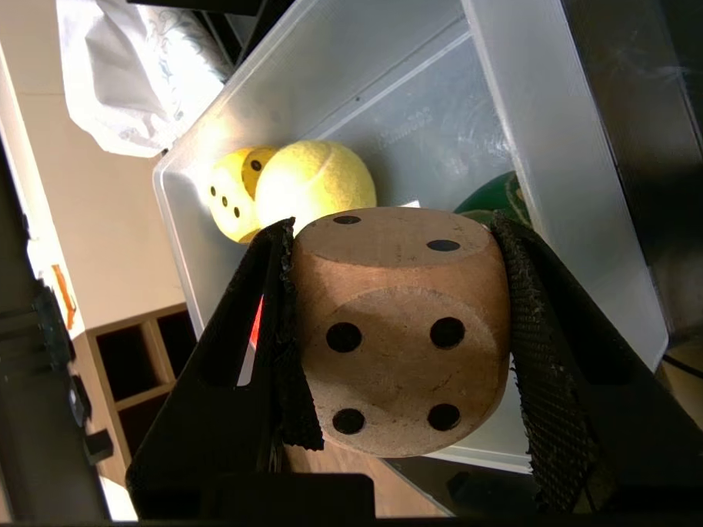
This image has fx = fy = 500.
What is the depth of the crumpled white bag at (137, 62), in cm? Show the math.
Physical span ≈ 10.1 cm
Edges: (62, 69), (217, 56)
Span in pixels = √((217 - 62)² + (69 - 56)²) = 156 px
Distance = focal length × physical span / span in pixels = 500 × 10.1 / 156 = 32.4 cm
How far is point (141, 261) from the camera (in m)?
1.164
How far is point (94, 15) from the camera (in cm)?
31.8
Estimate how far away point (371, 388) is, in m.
0.096
